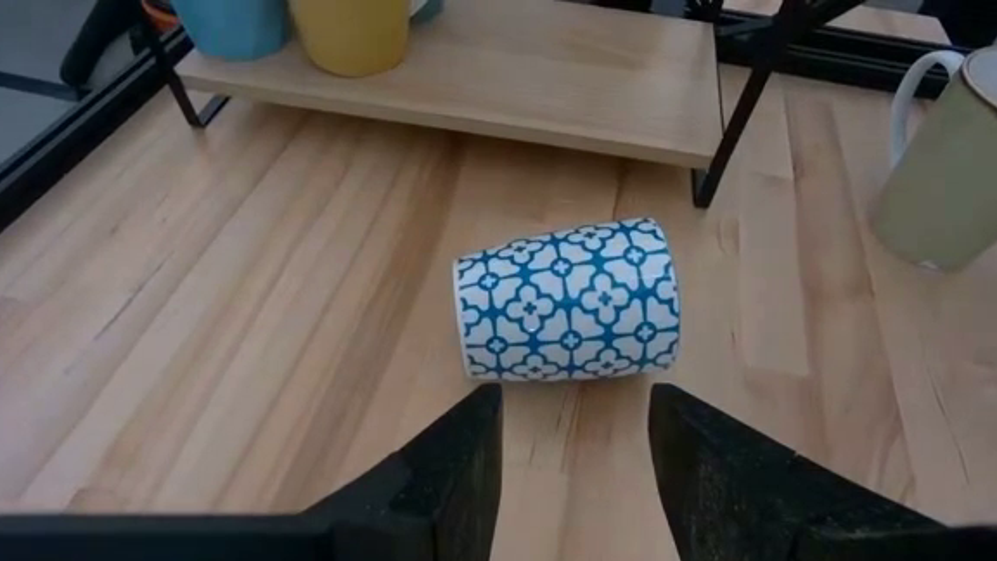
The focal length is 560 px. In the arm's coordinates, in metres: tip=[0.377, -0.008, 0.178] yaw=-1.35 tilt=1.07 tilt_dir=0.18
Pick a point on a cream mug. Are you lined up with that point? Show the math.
Cream mug: at (980, 146)
Going straight down, the gripper lands: below the image
Gap right in the image ≈ 0.260 m
Gap up in the image ≈ 0.238 m
Image right, in the arm's axes = (cos(yaw), sin(yaw)) = (cos(-1.35), sin(-1.35)) = (0.219, -0.976)
Image up, in the arm's axes = (-sin(yaw), cos(yaw)) = (0.976, 0.219)
Move = gap right * image right + gap up * image up = 0.260 * (0.219, -0.976) + 0.238 * (0.976, 0.219) = (0.289, -0.202) m
Goal = tip + move = (0.377, -0.008) + (0.289, -0.202) = (0.666, -0.210) m
Length of the move = sqrt(0.289^2 + (-0.202)^2) = 0.353 m
Lined up (within 0.02 m)? 0.353 >= 0.02, so no
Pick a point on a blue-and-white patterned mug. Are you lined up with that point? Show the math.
Blue-and-white patterned mug: at (568, 324)
Going straight down, the gripper lands: below the image
Gap right in the image ≈ 0.015 m
Gap up in the image ≈ 0.116 m
Image right, in the arm's axes = (cos(yaw), sin(yaw)) = (cos(-1.35), sin(-1.35)) = (0.219, -0.976)
Image up, in the arm's axes = (-sin(yaw), cos(yaw)) = (0.976, 0.219)
Move = gap right * image right + gap up * image up = 0.015 * (0.219, -0.976) + 0.116 * (0.976, 0.219) = (0.117, 0.011) m
Goal = tip + move = (0.377, -0.008) + (0.117, 0.011) = (0.494, 0.003) m
Length of the move = sqrt(0.117^2 + 0.011^2) = 0.118 m
Lined up (within 0.02 m)? 0.118 >= 0.02, so no
